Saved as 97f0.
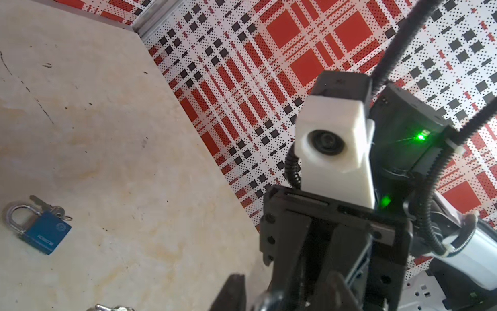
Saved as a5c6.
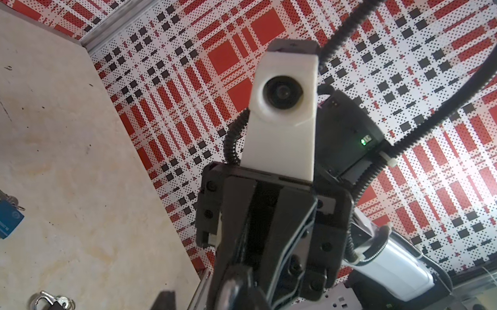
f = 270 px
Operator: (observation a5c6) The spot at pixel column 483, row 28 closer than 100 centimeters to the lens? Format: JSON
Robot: {"answer": true}
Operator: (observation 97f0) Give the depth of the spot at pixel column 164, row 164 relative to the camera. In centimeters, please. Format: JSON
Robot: {"answer_cm": 58.7}
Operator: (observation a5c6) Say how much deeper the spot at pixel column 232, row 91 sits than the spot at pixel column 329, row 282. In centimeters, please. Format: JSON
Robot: {"answer_cm": 56.9}
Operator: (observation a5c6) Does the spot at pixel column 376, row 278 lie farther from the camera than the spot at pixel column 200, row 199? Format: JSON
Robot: {"answer": true}
